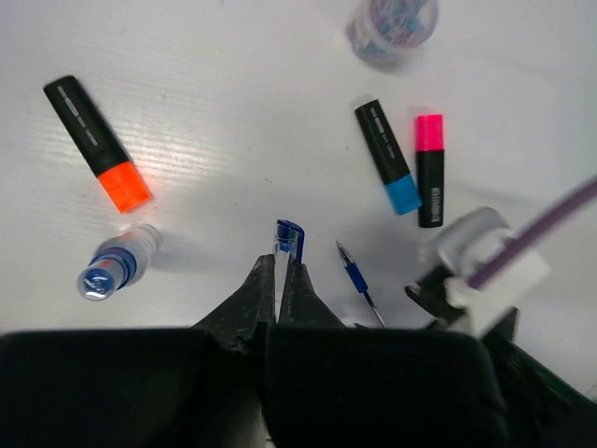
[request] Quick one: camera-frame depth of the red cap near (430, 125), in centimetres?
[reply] About 33.1 cm.
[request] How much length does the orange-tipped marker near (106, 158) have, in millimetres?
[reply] About 104 mm.
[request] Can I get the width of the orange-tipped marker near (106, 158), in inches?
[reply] About 1.0 in.
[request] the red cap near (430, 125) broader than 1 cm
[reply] Yes.
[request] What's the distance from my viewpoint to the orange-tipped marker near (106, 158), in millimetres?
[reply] About 269 mm.
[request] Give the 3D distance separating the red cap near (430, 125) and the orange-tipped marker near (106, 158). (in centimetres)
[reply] About 27.2 cm.
